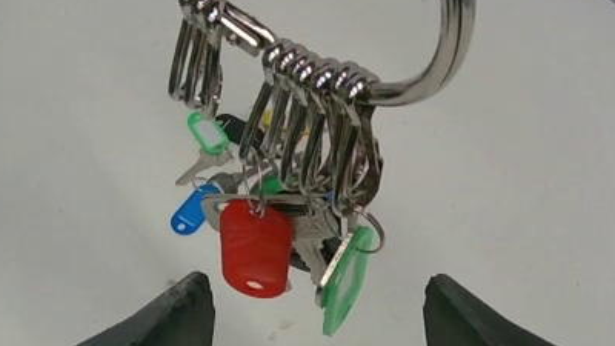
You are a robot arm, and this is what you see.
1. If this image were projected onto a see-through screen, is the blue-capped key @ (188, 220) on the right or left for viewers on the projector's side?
left
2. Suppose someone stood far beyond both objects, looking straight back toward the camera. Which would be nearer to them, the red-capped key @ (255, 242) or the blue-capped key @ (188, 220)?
the blue-capped key
